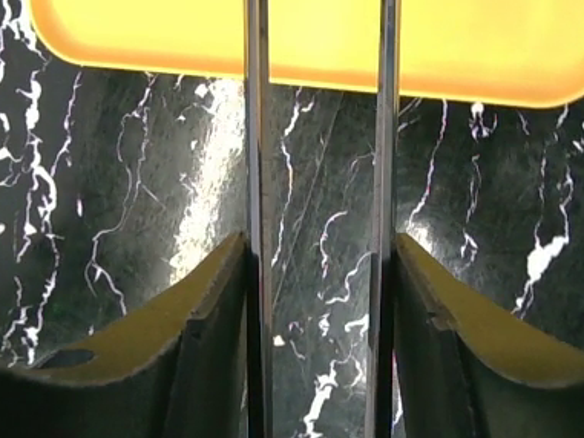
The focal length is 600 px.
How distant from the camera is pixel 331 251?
0.334 m

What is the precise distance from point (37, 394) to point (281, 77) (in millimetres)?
281

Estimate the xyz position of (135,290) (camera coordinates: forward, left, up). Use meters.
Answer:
(0.373, 0.094, -0.042)

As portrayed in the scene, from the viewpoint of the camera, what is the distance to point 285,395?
0.365m

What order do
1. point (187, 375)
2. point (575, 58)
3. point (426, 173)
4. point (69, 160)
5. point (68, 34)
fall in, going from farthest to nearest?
1. point (69, 160)
2. point (68, 34)
3. point (426, 173)
4. point (575, 58)
5. point (187, 375)

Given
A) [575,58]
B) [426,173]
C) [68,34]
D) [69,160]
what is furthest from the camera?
[69,160]

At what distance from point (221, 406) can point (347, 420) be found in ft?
0.882

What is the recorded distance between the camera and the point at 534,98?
0.279 metres

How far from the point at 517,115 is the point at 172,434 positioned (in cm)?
26.2

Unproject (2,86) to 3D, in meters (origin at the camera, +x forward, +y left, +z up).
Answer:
(0.361, 0.173, 0.079)

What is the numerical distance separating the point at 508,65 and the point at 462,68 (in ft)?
0.073

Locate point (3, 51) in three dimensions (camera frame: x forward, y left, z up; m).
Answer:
(0.354, 0.170, 0.099)

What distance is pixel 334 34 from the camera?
300 millimetres

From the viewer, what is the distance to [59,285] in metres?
0.386

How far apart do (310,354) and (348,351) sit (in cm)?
2.3

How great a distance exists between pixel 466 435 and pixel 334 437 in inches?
12.29

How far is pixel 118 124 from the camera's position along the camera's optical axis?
348 millimetres

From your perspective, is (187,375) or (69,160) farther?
(69,160)

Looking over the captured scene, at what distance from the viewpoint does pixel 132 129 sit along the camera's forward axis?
0.346 meters

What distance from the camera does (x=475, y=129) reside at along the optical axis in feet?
0.976

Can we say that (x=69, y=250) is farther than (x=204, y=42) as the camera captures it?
Yes

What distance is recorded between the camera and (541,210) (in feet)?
0.983

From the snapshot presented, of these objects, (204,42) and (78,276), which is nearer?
(204,42)
